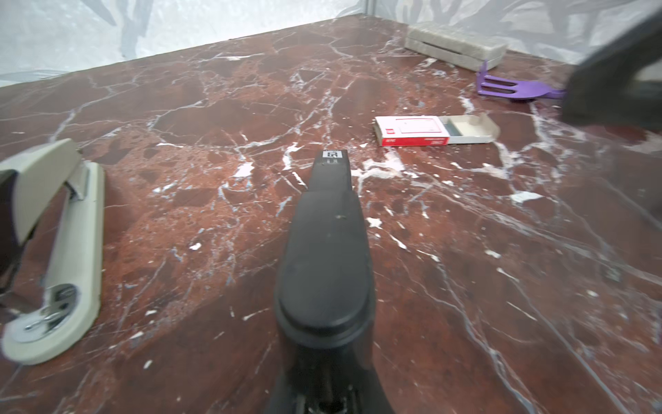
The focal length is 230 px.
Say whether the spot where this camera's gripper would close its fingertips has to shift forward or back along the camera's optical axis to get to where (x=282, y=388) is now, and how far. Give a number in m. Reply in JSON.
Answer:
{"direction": "back", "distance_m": 0.032}

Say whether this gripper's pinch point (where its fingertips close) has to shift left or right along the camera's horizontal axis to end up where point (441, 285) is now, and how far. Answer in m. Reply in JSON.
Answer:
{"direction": "right", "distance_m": 0.070}

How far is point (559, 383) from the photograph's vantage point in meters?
0.113

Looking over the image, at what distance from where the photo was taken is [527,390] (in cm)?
11.1

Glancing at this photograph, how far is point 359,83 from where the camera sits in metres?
0.341

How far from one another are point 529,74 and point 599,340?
15.90 inches

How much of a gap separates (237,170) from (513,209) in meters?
0.235

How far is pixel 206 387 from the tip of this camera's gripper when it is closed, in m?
0.067

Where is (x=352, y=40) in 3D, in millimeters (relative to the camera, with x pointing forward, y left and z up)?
(481, -47, 319)

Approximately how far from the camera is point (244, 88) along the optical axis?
1.068 ft

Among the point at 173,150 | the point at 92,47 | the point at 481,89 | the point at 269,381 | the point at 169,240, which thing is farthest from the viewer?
the point at 92,47

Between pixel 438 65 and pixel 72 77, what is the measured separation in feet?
1.859

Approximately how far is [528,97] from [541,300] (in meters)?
0.278

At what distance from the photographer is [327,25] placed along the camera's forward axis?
0.561 meters

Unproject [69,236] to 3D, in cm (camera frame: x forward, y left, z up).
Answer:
(15.2, 17.1, -1.9)

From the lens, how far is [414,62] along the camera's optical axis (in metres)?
0.402

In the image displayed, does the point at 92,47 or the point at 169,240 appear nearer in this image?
the point at 169,240

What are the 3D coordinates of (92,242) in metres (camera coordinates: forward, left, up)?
(0.153, 0.157, -0.022)

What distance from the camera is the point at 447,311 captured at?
13.4 cm

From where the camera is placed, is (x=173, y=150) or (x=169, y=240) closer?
(x=169, y=240)

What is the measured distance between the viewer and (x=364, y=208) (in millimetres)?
184

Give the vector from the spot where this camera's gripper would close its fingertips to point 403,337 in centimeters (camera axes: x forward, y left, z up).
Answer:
(3.1, -4.0, -1.5)

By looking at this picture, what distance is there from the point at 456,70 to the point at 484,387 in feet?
1.372

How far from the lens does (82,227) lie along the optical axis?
6.24 inches

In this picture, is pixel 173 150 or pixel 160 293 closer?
pixel 160 293

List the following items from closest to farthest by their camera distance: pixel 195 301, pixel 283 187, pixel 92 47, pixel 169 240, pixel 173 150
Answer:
pixel 195 301
pixel 169 240
pixel 283 187
pixel 173 150
pixel 92 47
